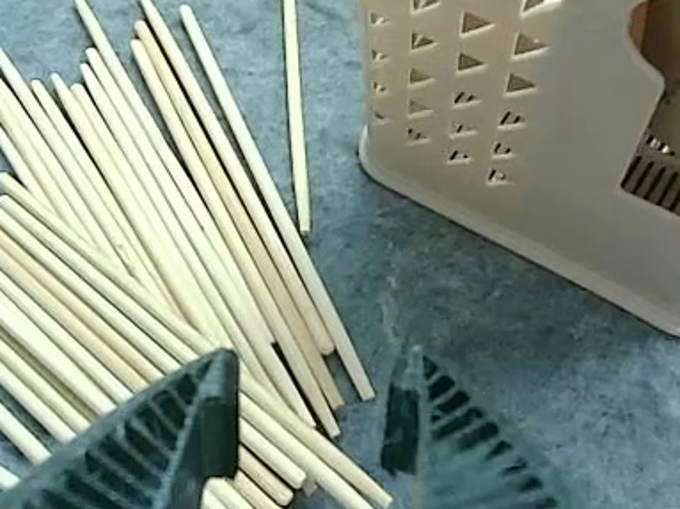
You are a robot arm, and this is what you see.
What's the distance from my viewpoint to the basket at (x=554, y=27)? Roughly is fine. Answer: 196mm
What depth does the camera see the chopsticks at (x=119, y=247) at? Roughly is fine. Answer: 289mm
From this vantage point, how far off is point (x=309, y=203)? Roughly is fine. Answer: 302mm
